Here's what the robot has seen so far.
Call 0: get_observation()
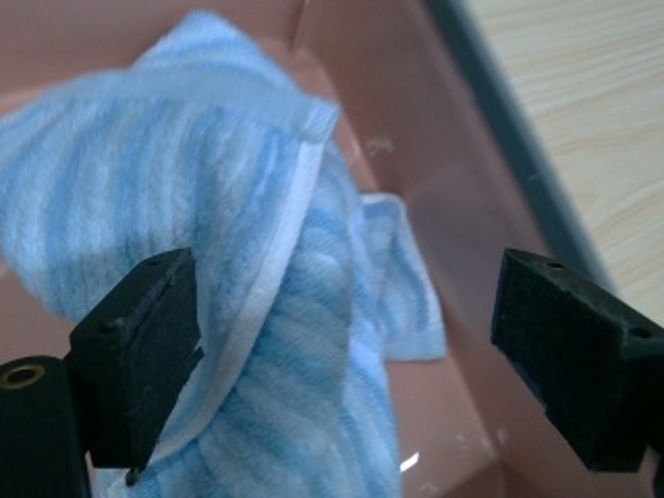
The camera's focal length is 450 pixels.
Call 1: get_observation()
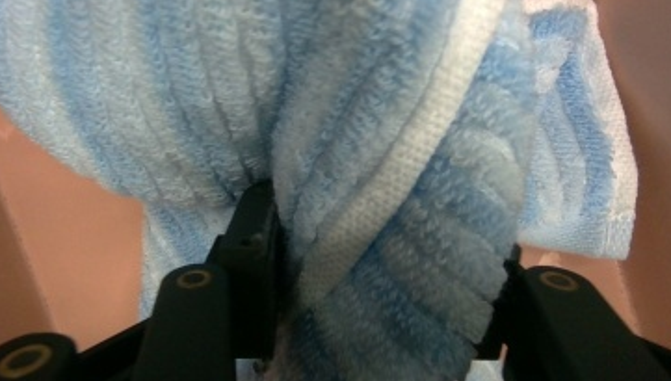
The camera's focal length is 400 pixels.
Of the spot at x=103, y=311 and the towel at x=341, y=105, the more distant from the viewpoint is the spot at x=103, y=311.
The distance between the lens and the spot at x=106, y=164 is 8.9cm.
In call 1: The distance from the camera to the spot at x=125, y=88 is 8.1cm.
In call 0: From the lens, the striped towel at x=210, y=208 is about 13.0cm away.
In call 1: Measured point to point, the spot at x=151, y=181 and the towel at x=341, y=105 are 4.9cm apart.
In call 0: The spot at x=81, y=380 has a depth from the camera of 6.5cm.
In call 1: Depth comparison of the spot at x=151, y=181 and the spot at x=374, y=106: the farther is the spot at x=151, y=181.
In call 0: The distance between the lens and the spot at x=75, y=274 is 14.3cm.
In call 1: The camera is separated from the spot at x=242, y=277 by 7.2cm.
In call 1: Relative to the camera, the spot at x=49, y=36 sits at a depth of 8.0cm.
